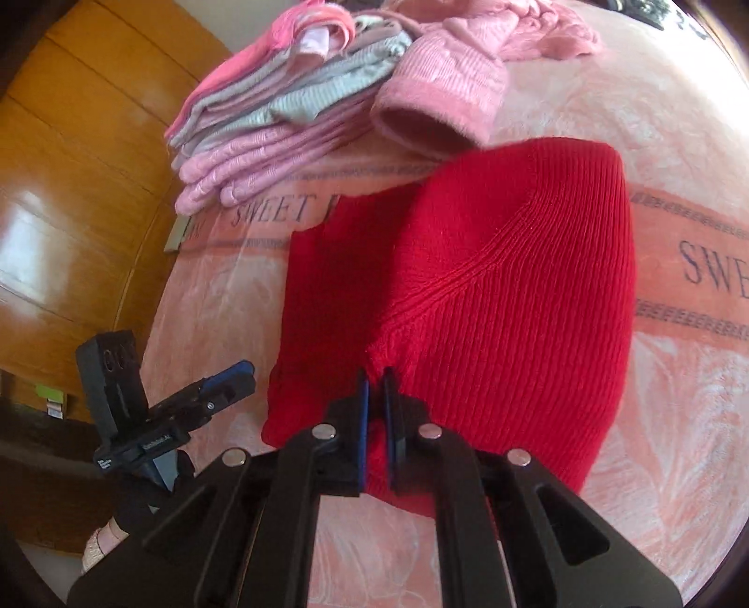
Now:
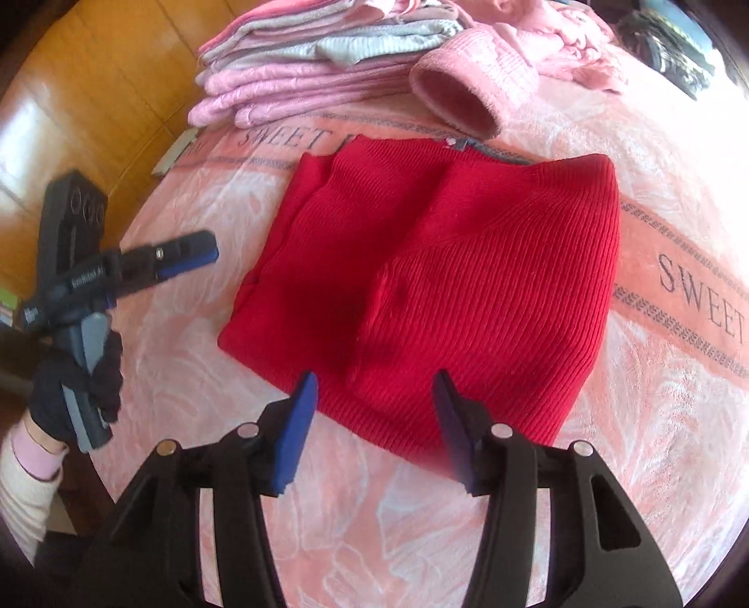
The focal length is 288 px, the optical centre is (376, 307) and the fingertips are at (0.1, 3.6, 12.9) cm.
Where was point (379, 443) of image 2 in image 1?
[421, 512]
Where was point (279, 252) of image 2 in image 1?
[295, 343]
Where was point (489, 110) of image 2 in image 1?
[464, 134]
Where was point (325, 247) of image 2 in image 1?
[336, 333]
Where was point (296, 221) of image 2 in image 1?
[303, 308]
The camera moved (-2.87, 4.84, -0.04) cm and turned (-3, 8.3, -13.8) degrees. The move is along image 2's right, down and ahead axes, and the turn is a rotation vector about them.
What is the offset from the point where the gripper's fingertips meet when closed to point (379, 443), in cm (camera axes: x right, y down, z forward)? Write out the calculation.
In image 1: (421, 512)
Lens distortion: large, but it has little effect on this depth
Without the rotation = (421, 512) rotated by (3, -8.3, 13.8) degrees = (332, 490)
Parallax in x = 332 - 379 = -47 px
Pixels from centre = 332 - 376 = -44 px
Depth = (focal length * move right - pixels from centre * move ahead) / parallax = (288 * (-2.87) - (-44) * (-0.04)) / (-47) = (-826.56 - 1.76) / (-47) = -828.32 / (-47) = 17.6 cm
Right of the camera: about 0.2 cm
Down from the camera: about 9.1 cm
Offset = (right, down, depth) - fingertips = (0.2, 9.1, 17.6) - (0.1, 3.6, 12.9) = (0.1, 5.5, 4.7) cm
Between the fingers? no
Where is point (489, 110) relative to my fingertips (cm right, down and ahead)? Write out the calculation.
In image 1: (464, 134)
Lens distortion: too large to triangulate
Depth by eye: about 21.7 cm
Right of the camera: about 11.1 cm
Down from the camera: about -19.3 cm
Offset = (right, down, depth) - fingertips = (11.1, -19.3, 21.7) - (0.1, 3.6, 12.9) = (11.0, -22.9, 8.8) cm
Between the fingers? no
